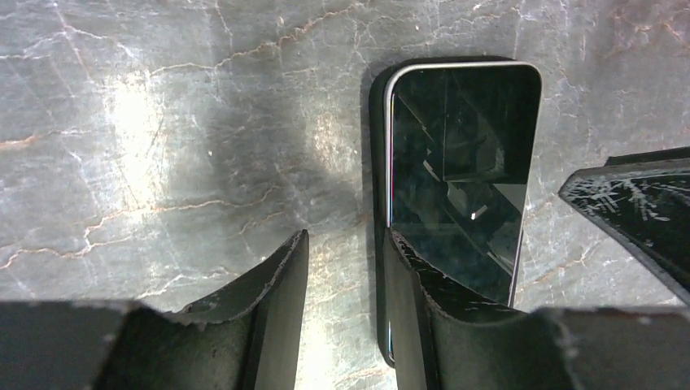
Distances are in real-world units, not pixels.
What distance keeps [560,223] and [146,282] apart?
0.22 meters

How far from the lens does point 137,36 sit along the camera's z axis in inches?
4.50

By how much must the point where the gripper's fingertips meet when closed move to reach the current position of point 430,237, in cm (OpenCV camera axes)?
(3.8, 0.1, 1.1)

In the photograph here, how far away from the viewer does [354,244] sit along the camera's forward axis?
16.5 cm

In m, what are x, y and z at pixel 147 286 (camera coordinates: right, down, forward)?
(-0.081, 0.036, 0.140)

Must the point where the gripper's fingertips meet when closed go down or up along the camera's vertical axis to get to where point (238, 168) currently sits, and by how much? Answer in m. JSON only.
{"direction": "up", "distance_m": 0.029}

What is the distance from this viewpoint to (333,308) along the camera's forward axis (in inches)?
6.77

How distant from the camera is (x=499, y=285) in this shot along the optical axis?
0.18 metres

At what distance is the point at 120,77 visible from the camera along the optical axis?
116 millimetres

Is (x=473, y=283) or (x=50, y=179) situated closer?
(x=50, y=179)

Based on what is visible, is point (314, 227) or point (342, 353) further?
point (342, 353)

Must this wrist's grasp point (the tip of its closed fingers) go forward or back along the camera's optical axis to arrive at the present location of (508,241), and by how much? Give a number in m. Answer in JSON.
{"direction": "forward", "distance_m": 0.027}

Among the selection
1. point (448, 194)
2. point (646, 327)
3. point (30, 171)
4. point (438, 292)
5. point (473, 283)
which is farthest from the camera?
point (473, 283)

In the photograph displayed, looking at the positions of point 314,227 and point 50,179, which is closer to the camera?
point 50,179

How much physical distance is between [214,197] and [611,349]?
0.433 feet

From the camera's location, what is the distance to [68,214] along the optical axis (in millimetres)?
124

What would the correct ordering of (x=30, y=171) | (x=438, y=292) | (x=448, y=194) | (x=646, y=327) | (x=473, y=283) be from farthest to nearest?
(x=473, y=283), (x=448, y=194), (x=30, y=171), (x=438, y=292), (x=646, y=327)

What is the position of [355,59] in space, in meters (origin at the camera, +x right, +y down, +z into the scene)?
(0.002, -0.054, 0.139)

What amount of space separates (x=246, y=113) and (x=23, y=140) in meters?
0.07

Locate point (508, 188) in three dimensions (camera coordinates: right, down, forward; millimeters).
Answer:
(75, -3, 167)

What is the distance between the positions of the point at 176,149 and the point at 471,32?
13.0 centimetres

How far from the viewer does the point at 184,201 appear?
0.14 m

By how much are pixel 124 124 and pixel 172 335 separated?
0.352ft

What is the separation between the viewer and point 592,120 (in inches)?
7.45

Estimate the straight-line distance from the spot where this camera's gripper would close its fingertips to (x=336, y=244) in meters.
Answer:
0.01

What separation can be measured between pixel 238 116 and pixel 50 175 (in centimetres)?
6.5

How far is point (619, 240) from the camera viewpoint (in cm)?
13.0
